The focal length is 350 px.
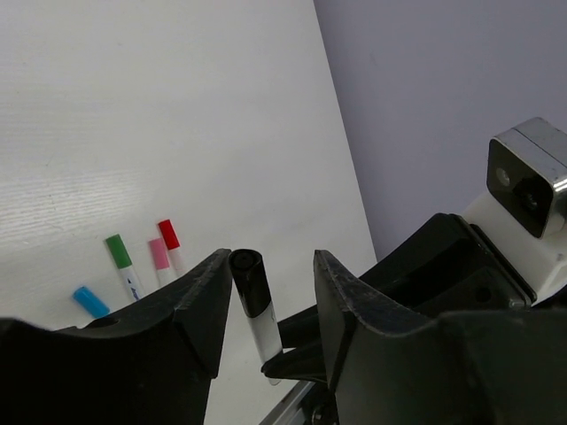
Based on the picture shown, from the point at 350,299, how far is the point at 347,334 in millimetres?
10

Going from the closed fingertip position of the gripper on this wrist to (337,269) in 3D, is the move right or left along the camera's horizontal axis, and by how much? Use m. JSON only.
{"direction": "right", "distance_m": 0.023}

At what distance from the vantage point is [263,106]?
0.512 metres

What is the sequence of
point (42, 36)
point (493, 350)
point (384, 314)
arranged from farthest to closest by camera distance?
point (42, 36) > point (384, 314) > point (493, 350)

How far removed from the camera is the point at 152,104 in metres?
0.365

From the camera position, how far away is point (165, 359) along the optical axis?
7.4cm

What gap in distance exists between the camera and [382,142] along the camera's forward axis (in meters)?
0.721

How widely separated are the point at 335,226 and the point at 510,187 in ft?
1.518

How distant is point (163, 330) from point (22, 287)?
250 mm

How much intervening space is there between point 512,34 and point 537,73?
0.247ft

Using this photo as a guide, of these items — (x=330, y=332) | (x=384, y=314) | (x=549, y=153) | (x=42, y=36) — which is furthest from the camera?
(x=42, y=36)

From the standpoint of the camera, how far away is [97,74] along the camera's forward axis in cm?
32.2

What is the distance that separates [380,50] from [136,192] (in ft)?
1.860

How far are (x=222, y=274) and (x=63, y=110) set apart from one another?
0.258 metres

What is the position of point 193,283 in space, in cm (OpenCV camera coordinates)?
(-2.7, 2.0, 10.2)

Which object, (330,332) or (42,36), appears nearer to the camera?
(330,332)

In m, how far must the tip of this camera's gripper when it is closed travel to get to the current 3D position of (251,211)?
0.314

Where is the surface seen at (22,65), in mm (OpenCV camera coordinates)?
(-211, -122, 275)

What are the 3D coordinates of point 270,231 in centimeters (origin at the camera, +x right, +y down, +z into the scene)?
(-2.1, 2.0, 48.4)

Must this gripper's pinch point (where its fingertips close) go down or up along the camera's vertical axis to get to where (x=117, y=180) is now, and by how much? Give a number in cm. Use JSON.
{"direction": "up", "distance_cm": 5.1}

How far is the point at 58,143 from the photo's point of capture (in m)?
0.288

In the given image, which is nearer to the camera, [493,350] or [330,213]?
[493,350]

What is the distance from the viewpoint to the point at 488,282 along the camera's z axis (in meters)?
0.154

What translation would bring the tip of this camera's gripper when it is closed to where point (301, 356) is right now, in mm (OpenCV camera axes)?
(14, 53, 22)

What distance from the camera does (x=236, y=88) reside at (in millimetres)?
470

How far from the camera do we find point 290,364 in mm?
172

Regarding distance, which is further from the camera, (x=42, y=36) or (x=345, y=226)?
(x=345, y=226)
